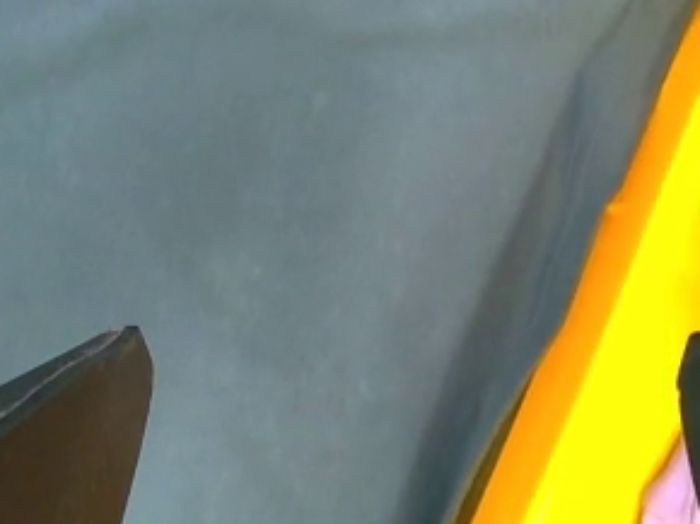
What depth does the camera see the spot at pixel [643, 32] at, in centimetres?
about 32.3 centimetres
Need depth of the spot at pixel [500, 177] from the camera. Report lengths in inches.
about 12.2 inches
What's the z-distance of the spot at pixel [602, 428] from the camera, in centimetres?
about 25.3 centimetres
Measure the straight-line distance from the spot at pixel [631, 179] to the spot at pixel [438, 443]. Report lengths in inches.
about 4.2 inches
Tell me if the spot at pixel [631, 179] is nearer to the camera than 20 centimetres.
no
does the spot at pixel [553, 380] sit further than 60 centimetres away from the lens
no
